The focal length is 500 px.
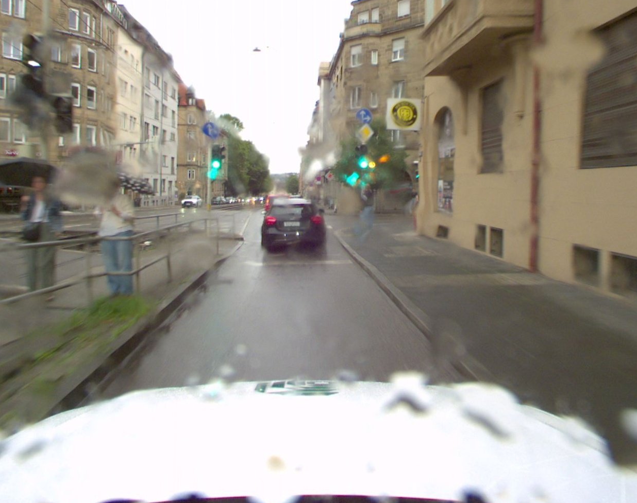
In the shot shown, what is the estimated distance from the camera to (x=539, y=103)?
28.5ft

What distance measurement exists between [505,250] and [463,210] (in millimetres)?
2613

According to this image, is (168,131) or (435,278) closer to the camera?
(435,278)

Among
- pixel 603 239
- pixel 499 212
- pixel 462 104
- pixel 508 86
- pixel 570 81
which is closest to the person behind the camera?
pixel 603 239

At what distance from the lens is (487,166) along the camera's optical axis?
446 inches

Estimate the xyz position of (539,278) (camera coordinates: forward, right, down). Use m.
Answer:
(8.38, 3.53, 0.39)

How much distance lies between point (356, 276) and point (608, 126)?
15.1 ft

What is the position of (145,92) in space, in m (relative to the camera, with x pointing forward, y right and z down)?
(58.44, -21.41, -19.30)

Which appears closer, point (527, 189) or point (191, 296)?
point (191, 296)

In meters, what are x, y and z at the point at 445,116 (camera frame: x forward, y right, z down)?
(14.57, 3.70, -3.96)

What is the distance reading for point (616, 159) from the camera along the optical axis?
6.85 metres

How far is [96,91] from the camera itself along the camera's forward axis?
140 feet

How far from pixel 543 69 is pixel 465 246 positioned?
5.05 metres

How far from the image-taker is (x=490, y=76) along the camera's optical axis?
1078 centimetres

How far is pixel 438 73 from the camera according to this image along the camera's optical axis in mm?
12359

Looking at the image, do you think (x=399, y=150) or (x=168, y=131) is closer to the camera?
(x=399, y=150)

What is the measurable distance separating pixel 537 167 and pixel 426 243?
4.96m

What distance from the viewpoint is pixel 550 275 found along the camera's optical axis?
28.2 feet

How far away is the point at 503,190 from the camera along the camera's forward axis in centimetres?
1033

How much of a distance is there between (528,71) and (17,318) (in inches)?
363

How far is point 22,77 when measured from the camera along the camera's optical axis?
6723 millimetres

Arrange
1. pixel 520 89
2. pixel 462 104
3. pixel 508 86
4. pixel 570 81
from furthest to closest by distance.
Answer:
pixel 462 104
pixel 508 86
pixel 520 89
pixel 570 81

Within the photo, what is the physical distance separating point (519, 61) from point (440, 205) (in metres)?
6.58
